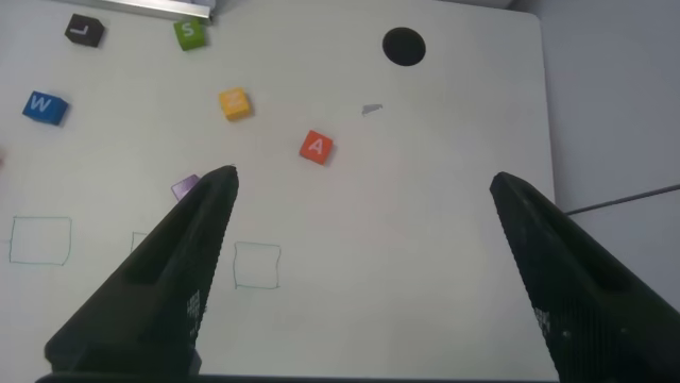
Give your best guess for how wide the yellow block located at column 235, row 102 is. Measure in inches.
For the yellow block located at column 235, row 102, the width is 1.2 in.
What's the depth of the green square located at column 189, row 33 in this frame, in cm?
From the lens, the green square located at column 189, row 33 is about 41.3 cm away.
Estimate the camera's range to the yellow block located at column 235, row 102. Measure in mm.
From the lens, the yellow block located at column 235, row 102 is about 402 mm away.
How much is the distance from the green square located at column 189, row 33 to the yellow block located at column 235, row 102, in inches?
A string stretched from the green square located at column 189, row 33 to the yellow block located at column 235, row 102 would measure 4.2 in.
